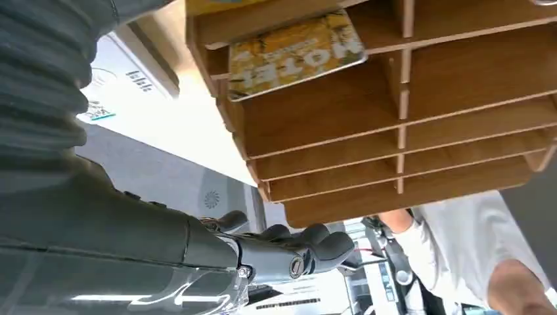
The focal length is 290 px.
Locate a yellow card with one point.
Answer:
(295,53)

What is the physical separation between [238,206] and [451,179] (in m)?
1.334

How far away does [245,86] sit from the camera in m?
0.113

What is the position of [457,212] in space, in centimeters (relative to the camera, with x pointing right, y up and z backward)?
(50.4, -14.9, -79.5)

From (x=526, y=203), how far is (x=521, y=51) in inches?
5.74

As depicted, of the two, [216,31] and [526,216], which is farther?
[526,216]

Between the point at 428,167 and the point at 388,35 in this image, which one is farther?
the point at 428,167

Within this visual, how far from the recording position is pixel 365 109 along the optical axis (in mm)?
182

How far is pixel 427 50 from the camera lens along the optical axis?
18.6 centimetres

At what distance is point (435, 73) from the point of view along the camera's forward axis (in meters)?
0.180

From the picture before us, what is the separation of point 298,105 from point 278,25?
69 millimetres

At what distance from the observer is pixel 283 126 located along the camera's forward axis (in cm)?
18.9

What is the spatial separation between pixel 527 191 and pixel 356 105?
195 millimetres

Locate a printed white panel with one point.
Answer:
(121, 88)

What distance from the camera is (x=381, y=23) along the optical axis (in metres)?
0.144

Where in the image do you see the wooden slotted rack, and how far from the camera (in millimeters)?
[342,125], 181 millimeters

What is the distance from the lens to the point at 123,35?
0.171 meters

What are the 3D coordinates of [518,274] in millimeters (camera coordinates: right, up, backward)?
(579, -279, -680)

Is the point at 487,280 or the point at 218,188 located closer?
the point at 487,280

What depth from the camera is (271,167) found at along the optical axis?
20.2 centimetres
